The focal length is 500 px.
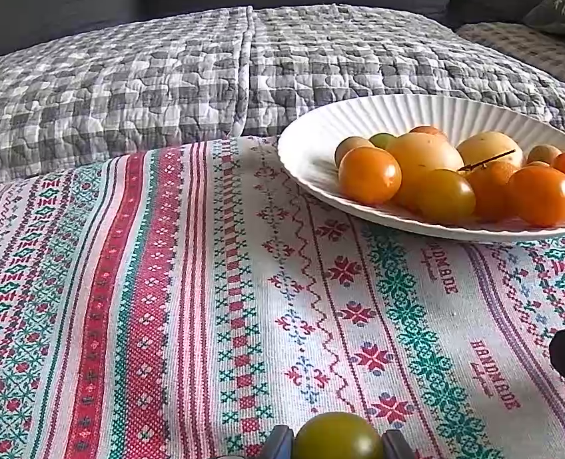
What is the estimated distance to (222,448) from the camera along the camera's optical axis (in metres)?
0.158

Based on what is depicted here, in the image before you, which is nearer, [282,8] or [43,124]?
[43,124]

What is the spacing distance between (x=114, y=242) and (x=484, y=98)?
32.0cm

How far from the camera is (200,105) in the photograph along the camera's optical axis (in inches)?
15.07

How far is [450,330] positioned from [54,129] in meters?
0.333

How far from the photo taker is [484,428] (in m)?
0.164

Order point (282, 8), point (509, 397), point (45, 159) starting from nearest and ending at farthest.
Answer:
1. point (509, 397)
2. point (45, 159)
3. point (282, 8)

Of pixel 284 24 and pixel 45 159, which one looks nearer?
pixel 45 159

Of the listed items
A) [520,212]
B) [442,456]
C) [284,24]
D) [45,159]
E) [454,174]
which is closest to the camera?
[442,456]

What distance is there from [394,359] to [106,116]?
29.8 centimetres

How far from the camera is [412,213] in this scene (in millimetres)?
252

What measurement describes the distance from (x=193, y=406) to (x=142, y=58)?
34.5cm

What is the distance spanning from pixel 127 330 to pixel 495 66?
15.88 inches

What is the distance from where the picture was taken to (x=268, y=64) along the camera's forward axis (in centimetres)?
41.6

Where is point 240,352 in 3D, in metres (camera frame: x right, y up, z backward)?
(-0.017, -0.049, -0.197)

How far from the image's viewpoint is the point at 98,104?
380 mm

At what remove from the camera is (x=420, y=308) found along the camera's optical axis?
225 millimetres

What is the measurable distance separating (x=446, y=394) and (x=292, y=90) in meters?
0.288

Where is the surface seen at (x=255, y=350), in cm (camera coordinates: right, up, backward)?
(-1.1, -4.8, -19.5)

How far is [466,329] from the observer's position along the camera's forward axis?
0.691 ft

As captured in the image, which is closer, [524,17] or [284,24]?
[284,24]

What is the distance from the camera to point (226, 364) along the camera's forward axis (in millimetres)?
193

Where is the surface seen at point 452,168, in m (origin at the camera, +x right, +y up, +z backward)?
(0.091, 0.036, -0.260)
